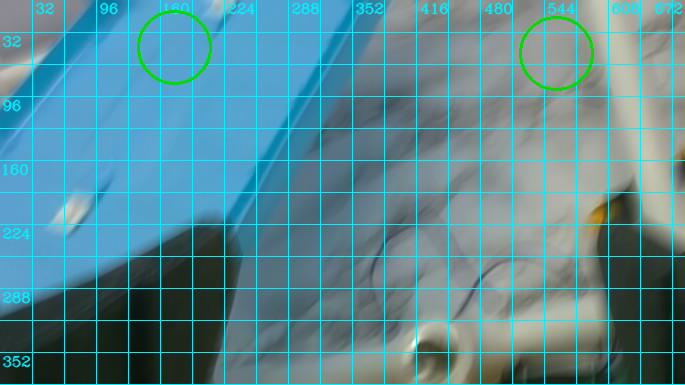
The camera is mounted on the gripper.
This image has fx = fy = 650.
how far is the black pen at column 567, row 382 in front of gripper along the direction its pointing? About 0.041m, forward only.
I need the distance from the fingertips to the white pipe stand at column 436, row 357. Around 0.202m, I'd say.
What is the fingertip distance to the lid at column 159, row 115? That's about 0.267m.
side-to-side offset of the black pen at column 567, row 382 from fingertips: Looks like 0.073m right.
